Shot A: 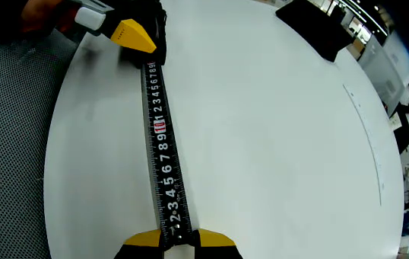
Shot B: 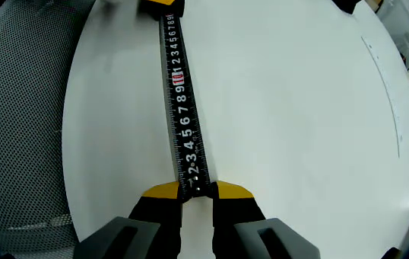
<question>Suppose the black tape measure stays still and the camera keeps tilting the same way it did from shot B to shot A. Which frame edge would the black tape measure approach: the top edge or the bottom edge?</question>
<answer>the bottom edge</answer>
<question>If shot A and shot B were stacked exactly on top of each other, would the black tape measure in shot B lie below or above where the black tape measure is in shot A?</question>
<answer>above</answer>
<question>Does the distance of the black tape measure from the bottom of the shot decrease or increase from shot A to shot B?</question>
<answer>increase</answer>
